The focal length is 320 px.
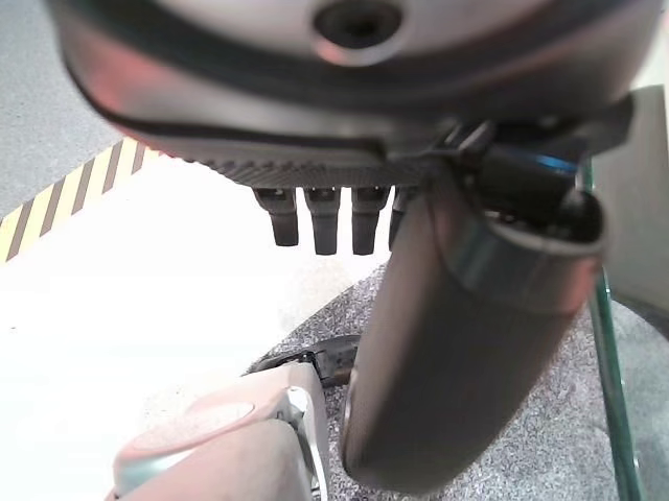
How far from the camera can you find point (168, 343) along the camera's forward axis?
0.514 m

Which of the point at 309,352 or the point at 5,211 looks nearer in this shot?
the point at 309,352

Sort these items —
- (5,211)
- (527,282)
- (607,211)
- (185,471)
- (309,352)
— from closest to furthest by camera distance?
(527,282) < (185,471) < (607,211) < (309,352) < (5,211)

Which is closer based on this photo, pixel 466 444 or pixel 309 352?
pixel 466 444

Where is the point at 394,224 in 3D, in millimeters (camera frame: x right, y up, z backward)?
(22, 21, -165)

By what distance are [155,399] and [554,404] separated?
2.015 feet

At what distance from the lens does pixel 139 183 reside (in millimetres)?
603

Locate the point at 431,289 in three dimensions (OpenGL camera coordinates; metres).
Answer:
(0.015, -0.005, -0.061)

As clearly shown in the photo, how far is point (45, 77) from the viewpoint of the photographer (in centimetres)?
85.4

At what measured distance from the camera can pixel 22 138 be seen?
0.771 metres

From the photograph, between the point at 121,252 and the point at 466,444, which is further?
the point at 121,252

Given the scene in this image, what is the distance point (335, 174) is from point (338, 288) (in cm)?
48.1

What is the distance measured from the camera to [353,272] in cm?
56.5

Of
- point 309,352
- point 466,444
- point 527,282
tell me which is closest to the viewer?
point 527,282

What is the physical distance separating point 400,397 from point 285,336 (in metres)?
0.472

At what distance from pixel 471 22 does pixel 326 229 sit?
0.390 feet

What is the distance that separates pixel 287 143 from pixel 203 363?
529 millimetres

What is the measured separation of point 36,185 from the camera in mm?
715

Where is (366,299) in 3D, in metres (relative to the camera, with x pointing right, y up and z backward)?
(0.026, -0.057, -0.543)

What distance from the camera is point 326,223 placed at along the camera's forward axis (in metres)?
0.156

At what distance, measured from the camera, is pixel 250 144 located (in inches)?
2.40

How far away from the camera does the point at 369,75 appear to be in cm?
5.1

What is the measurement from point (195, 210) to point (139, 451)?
19.04 inches
